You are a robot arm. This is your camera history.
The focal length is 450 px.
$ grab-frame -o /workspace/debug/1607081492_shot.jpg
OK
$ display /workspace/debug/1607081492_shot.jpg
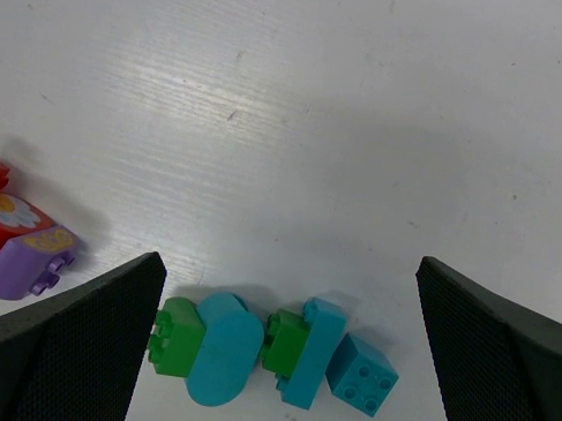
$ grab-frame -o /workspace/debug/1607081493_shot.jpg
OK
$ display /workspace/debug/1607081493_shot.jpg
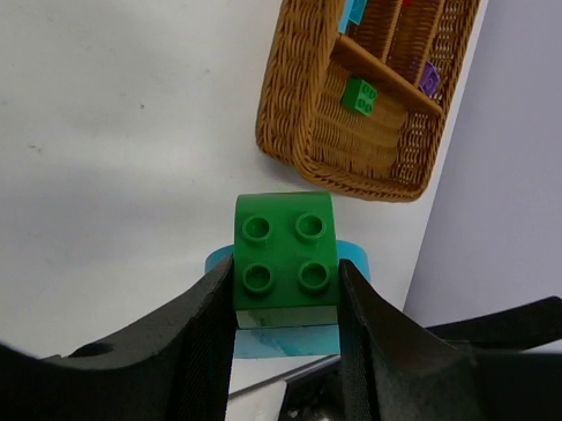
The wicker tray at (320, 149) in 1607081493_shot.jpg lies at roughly four hundred eighty-four millimetres from the camera.
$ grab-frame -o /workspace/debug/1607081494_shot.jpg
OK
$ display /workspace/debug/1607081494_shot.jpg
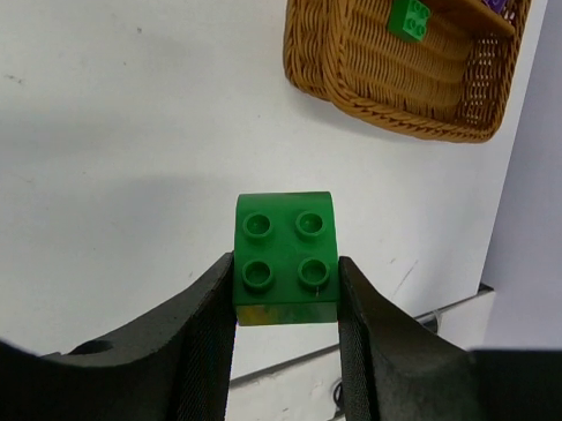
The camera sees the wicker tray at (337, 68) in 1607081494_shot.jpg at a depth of three hundred sixteen millimetres.
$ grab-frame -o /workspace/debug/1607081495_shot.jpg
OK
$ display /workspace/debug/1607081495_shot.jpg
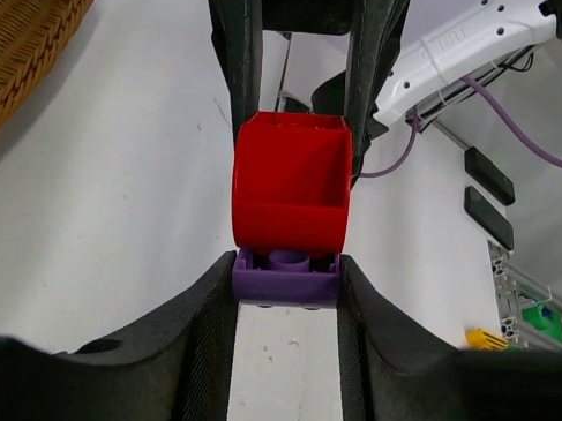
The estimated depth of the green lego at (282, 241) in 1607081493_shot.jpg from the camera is one hundred forty-one millimetres.
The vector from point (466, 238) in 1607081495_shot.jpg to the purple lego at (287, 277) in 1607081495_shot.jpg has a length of seven hundred sixty-nine millimetres.
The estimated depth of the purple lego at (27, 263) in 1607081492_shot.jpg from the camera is two hundred forty-six millimetres.
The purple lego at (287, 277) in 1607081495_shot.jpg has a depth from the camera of one hundred twenty-nine millimetres.
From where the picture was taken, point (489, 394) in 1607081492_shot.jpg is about ninety millimetres away.
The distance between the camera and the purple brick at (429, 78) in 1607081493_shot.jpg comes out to five hundred fifty millimetres.
